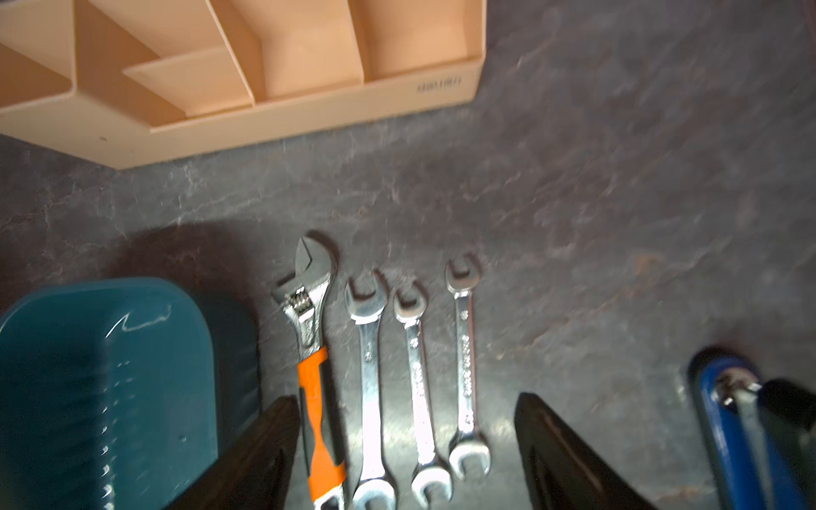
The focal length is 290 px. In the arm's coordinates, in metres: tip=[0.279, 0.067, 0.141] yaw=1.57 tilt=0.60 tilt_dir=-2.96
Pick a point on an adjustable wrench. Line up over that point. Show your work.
Adjustable wrench: pixel (313, 375)
Going straight down, the gripper lands at: (425, 342)
Gap right in the picture ≈ -0.084 m
Gap up in the picture ≈ -0.023 m
Picture right, in the arm's axes = (cos(yaw), sin(yaw)) = (cos(1.57), sin(1.57)) = (0.001, 1.000)
Picture up, in the arm's axes = (-sin(yaw), cos(yaw)) = (-1.000, 0.001)
Move = gap right * picture right + gap up * picture up = -0.084 * (0.001, 1.000) + (-0.023) * (-1.000, 0.001) = (0.023, -0.084) m
New position = tip + move = (0.279, 0.067) + (0.023, -0.084) = (0.302, -0.017) m
Distance to move = sqrt(0.023^2 + (-0.084)^2) = 0.087 m
Lined up already (within 0.02 m)? 0.087 >= 0.02, so no
